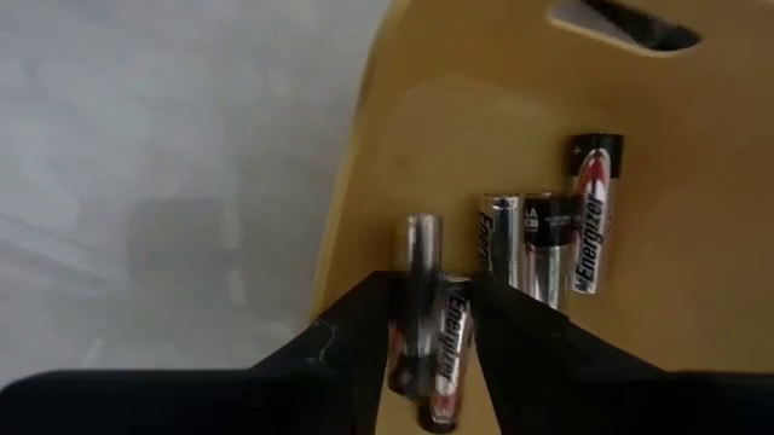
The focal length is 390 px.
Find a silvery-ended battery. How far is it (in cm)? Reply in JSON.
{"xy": [595, 149], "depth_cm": 11.4}
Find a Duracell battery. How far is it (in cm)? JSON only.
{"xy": [417, 237], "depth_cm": 9.4}
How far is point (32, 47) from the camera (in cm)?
9.5
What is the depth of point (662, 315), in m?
0.11
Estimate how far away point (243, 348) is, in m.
0.12
